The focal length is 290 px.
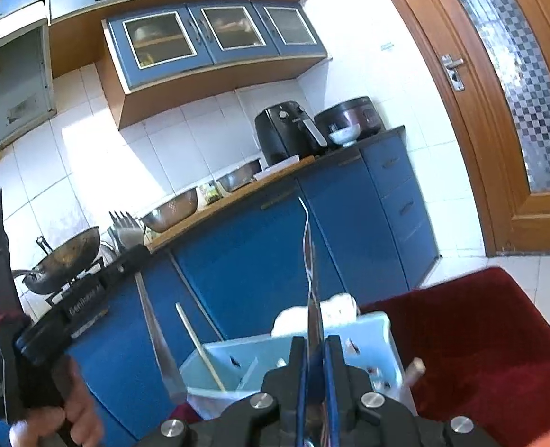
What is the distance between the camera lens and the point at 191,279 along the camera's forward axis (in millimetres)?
723

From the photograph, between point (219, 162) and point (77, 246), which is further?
point (219, 162)

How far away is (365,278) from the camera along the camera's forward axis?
1.098 meters

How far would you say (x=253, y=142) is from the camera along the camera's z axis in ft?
4.894

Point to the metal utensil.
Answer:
[310,273]

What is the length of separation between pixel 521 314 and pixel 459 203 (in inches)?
49.56

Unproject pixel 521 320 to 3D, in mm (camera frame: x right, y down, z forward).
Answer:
(291, 104, 237)

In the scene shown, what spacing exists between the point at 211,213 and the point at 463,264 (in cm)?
133.6

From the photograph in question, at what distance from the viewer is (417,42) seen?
1.076m

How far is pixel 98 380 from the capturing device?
1.775ft

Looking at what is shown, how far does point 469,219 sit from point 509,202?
0.256m

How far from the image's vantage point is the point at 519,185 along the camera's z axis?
3.264ft

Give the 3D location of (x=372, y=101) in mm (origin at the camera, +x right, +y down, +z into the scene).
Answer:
(499, -682, 1427)

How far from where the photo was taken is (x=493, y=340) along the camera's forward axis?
0.241m

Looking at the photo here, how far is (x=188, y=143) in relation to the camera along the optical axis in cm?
129.8

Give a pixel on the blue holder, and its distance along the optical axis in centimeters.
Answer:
(236,359), 25.5 centimeters

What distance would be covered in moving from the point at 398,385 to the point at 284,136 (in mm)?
1150

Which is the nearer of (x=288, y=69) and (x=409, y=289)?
(x=409, y=289)

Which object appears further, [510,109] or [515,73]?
[510,109]
